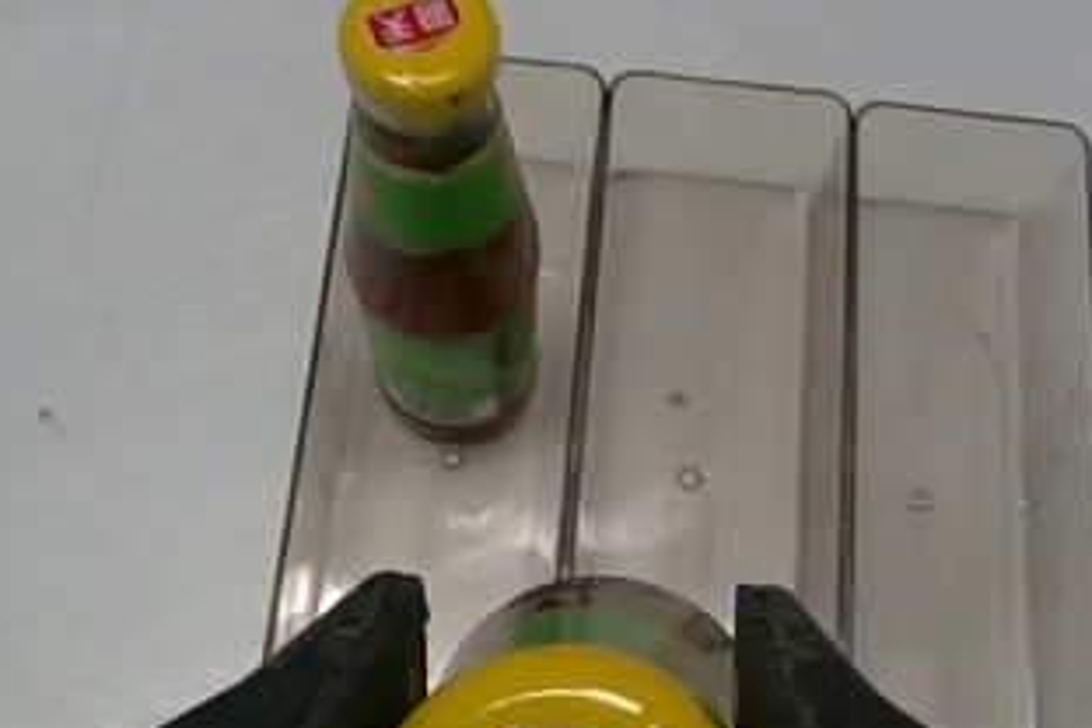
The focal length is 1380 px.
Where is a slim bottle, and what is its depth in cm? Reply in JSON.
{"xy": [439, 225], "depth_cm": 32.5}
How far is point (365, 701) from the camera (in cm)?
11.3
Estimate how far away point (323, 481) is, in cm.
44.9
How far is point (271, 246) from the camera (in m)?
0.473
